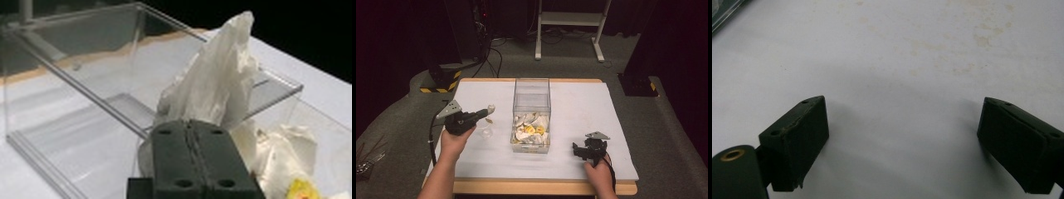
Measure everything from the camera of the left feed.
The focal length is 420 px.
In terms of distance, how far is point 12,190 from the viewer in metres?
0.32

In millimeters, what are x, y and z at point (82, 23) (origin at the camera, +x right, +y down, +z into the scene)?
(-85, -68, 379)

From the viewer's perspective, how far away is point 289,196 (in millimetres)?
301

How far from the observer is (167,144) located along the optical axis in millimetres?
104

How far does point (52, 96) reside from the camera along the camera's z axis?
297mm

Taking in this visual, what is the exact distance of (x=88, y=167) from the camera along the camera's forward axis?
29.0cm

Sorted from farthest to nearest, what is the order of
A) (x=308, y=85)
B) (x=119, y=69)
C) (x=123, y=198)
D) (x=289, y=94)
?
(x=308, y=85) > (x=119, y=69) > (x=289, y=94) > (x=123, y=198)

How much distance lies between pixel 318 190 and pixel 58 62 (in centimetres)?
24.9

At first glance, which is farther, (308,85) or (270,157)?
(308,85)

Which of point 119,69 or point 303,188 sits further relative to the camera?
point 119,69

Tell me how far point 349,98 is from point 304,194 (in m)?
0.33

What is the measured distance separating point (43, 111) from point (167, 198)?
25.3cm

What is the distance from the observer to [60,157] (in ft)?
1.03

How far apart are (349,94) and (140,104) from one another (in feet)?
1.05

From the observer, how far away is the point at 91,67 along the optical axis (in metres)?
0.42

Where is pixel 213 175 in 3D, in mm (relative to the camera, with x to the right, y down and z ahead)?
(8, 16, 87)

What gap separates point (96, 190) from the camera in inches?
11.54

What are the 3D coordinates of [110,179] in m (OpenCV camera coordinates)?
(-0.045, 0.054, 0.277)

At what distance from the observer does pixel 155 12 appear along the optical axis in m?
0.42

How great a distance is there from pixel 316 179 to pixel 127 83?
0.23 metres

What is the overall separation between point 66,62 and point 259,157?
0.20 m

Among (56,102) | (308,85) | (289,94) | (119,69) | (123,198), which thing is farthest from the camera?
(308,85)
